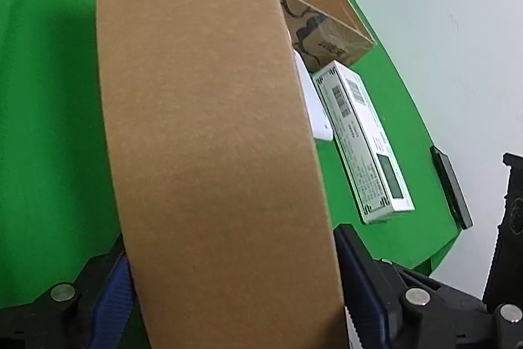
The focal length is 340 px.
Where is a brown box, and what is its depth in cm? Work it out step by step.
Position in the image: (211, 149)
Edges: (113, 183), (313, 144)
Span in the image = √((313 - 113)² + (183 - 144)²) = 204 px
Real span ≈ 5.8 cm
Depth = focal length · real span / span in the image = 340 · 5.8 / 204 = 9.7 cm
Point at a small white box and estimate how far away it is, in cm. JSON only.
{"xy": [366, 152], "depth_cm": 31.4}
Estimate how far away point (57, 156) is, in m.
0.14
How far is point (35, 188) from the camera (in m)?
0.13
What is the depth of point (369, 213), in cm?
30.1
